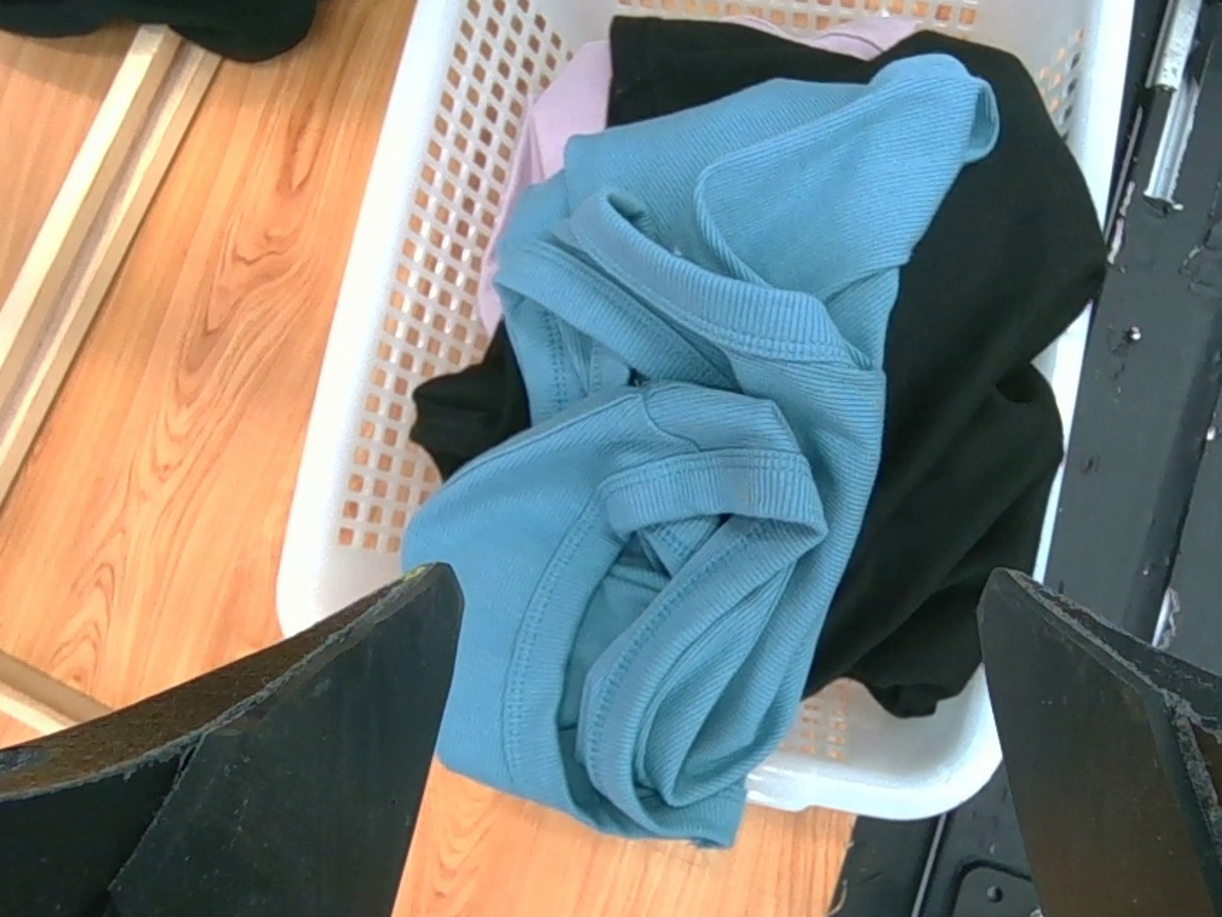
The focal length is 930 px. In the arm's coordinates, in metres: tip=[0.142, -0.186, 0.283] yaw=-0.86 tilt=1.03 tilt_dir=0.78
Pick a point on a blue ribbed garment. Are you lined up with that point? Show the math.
Blue ribbed garment: pixel (644, 534)
Where the gripper would land if it went straight down: (775, 604)
Error right in the image: about -0.043 m
Error up in the image: about 0.022 m
Image right, in the arm's axes = (cos(yaw), sin(yaw)) = (cos(-0.86), sin(-0.86)) = (0.652, -0.758)
Image up, in the arm's axes = (-sin(yaw), cos(yaw)) = (0.758, 0.652)
Move = error right * image right + error up * image up = -0.043 * (0.652, -0.758) + 0.022 * (0.758, 0.652) = (-0.011, 0.047) m
Target = tip + move = (0.142, -0.186) + (-0.011, 0.047) = (0.131, -0.139) m
Length of the move = sqrt((-0.011)^2 + 0.047^2) = 0.048 m
Lined up (within 0.02 m)? 0.048 >= 0.02, so no
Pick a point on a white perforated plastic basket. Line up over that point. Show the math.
White perforated plastic basket: pixel (511, 9)
Where the gripper would land if it went straight down: (775, 604)
Error right in the image: about -0.119 m
Error up in the image: about 0.253 m
Image right, in the arm's axes = (cos(yaw), sin(yaw)) = (cos(-0.86), sin(-0.86)) = (0.652, -0.758)
Image up, in the arm's axes = (-sin(yaw), cos(yaw)) = (0.758, 0.652)
Move = error right * image right + error up * image up = -0.119 * (0.652, -0.758) + 0.253 * (0.758, 0.652) = (0.114, 0.255) m
Target = tip + move = (0.142, -0.186) + (0.114, 0.255) = (0.256, 0.069) m
Length of the move = sqrt(0.114^2 + 0.255^2) = 0.279 m
Already lined up (within 0.02 m)? 0.279 >= 0.02, so no
